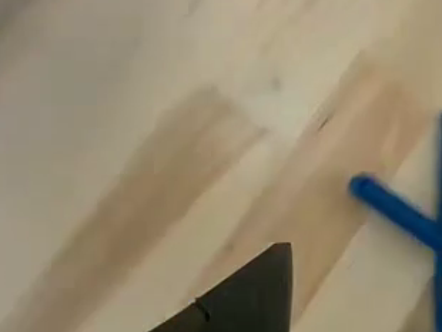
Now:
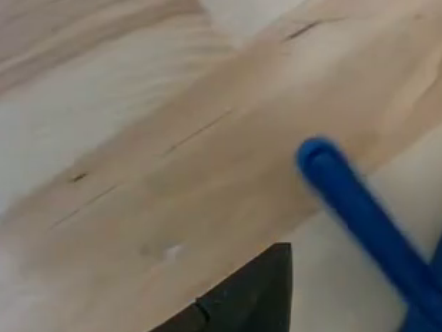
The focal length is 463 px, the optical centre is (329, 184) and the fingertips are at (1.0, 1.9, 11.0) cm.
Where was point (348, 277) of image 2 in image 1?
[395, 249]
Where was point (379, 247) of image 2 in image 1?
[408, 223]
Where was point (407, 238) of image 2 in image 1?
[421, 212]
